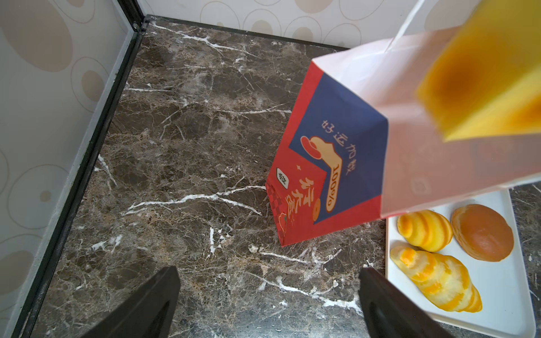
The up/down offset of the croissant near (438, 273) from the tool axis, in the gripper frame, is 195 mm down.
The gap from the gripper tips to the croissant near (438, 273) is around 366 mm.
